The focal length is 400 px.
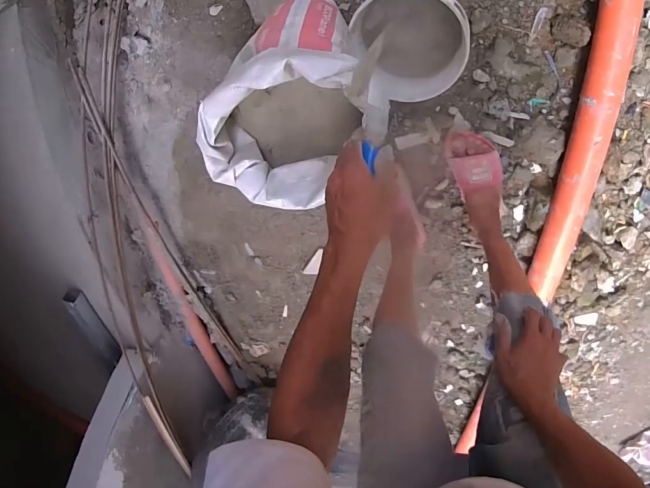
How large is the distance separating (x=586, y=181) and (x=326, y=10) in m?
0.593

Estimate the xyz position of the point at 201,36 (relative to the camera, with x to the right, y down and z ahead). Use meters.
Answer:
(-0.277, -0.412, 0.708)

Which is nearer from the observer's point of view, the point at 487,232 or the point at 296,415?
the point at 296,415

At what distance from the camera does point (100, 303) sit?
101.6 centimetres

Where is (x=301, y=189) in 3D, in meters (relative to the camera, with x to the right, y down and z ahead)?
(-0.041, -0.091, 0.669)

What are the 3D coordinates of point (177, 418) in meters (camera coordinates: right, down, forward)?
(-0.510, 0.566, 1.143)

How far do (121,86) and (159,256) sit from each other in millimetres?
506

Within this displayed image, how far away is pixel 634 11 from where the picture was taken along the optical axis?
418 mm

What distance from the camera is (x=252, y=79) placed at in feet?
1.642

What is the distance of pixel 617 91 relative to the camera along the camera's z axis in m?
0.516

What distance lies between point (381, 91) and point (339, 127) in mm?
243

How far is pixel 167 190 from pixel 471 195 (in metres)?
0.732

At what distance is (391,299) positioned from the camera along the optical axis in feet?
2.354

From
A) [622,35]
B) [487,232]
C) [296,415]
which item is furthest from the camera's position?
[487,232]

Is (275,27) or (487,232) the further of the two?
(487,232)

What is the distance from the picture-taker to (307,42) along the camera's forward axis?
0.542 metres

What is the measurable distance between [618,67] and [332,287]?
0.604 m

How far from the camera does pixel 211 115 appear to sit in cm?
57.8

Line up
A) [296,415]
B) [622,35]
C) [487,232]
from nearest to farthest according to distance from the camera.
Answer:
[296,415], [622,35], [487,232]

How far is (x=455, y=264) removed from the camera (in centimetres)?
96.5

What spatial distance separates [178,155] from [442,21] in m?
0.647

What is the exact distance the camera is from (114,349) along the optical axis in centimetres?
111.3

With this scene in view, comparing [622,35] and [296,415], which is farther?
[622,35]
